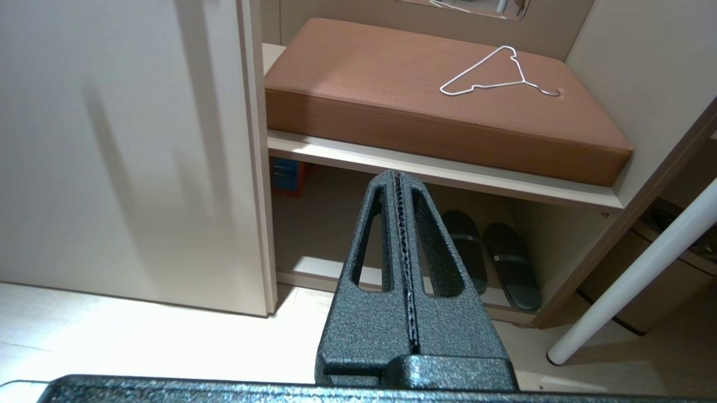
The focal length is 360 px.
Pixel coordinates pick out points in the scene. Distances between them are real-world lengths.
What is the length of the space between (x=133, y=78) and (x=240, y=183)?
20.6 cm

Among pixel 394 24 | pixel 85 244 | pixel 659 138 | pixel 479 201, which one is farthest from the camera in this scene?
pixel 479 201

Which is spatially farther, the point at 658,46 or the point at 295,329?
the point at 295,329

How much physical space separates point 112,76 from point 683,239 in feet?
2.903

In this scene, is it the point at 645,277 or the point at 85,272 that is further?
the point at 85,272

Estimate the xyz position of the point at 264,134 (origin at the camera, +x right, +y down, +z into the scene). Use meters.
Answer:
(-0.148, -0.109, 0.564)

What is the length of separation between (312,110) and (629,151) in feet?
1.864

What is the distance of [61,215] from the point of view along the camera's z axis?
26.83 inches

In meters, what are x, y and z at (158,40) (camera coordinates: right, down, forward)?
(-0.251, -0.205, 0.448)

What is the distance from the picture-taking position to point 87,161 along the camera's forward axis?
589mm

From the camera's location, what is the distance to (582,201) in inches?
25.27

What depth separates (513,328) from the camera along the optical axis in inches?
36.46

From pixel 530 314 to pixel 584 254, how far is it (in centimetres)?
22.7

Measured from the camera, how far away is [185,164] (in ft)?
1.889

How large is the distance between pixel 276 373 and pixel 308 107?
56.4 cm

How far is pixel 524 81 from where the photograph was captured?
2.527ft

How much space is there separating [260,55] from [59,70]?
274 millimetres

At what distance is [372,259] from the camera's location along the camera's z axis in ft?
3.101

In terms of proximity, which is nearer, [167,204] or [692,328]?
[167,204]

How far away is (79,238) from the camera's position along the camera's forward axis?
0.721 m

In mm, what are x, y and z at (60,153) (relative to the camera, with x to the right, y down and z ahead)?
(-484, -82, 581)

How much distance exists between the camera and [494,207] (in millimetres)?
1146

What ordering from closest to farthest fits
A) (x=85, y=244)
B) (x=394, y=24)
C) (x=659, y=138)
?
(x=659, y=138) → (x=85, y=244) → (x=394, y=24)
